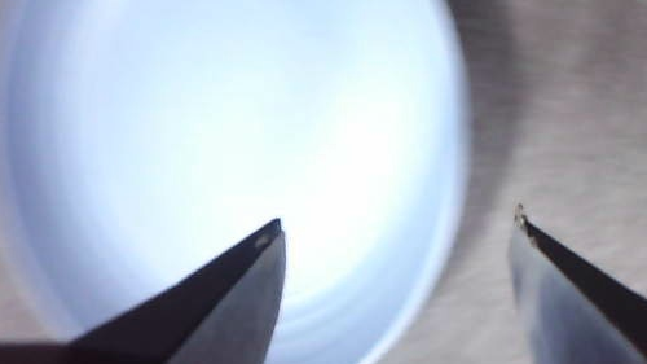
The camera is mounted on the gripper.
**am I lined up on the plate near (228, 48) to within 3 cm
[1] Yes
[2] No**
[2]

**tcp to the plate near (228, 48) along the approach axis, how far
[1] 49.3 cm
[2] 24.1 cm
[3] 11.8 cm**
[3]

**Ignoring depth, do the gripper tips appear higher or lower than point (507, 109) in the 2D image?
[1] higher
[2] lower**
[2]

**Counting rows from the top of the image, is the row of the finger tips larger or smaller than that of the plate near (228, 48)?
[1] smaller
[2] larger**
[2]

